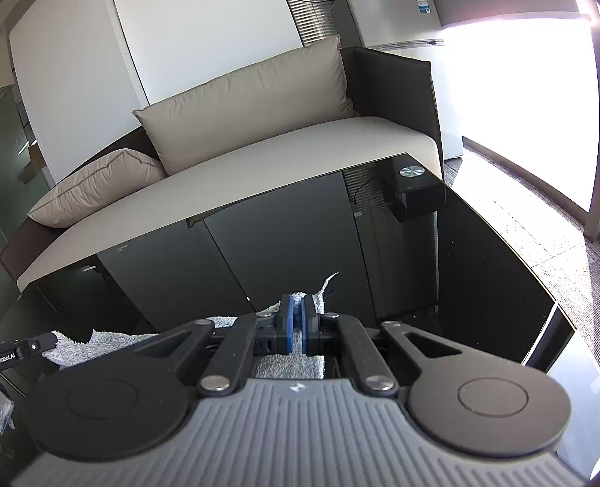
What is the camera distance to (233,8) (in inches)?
40.72

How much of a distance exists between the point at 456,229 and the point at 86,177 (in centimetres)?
149.3

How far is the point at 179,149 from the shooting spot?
112.5 cm

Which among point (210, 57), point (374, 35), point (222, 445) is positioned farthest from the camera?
point (210, 57)

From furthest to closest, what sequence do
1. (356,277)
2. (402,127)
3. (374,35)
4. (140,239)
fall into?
(374,35)
(402,127)
(140,239)
(356,277)

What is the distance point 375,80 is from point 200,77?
2.985 feet

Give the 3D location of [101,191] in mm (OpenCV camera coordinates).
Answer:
(-953, -223, 1091)

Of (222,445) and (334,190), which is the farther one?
(334,190)

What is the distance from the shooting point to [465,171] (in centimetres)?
125.2

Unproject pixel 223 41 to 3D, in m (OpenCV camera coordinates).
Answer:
(-0.386, -1.011, 1.135)

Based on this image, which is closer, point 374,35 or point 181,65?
point 374,35

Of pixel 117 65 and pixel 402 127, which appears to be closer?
pixel 402 127

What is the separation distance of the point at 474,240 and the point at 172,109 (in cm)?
122.7

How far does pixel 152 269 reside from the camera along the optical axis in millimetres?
378

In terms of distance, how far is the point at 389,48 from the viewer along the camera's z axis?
3.485 feet

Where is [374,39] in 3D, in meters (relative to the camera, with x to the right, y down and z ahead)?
(0.362, -0.936, 1.040)

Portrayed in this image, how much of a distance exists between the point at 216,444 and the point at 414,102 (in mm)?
827

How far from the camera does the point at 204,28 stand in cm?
108.7

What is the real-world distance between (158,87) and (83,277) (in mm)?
1257

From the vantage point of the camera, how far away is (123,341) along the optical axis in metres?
0.251

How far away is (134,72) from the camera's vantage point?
118.2 cm

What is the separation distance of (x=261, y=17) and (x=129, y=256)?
1.308 m

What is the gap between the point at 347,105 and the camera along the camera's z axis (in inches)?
42.66
